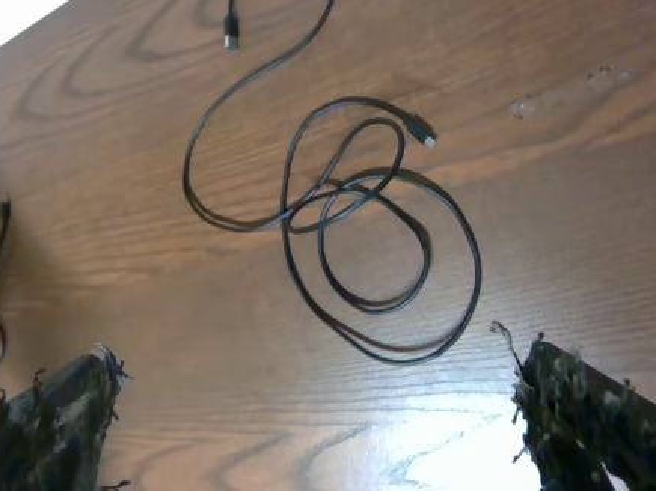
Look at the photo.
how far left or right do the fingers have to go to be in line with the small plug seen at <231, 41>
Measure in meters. Roughly 0.072 m to the left.
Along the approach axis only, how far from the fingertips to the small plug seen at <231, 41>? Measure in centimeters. Roughly 43.4 cm ahead of the tips.
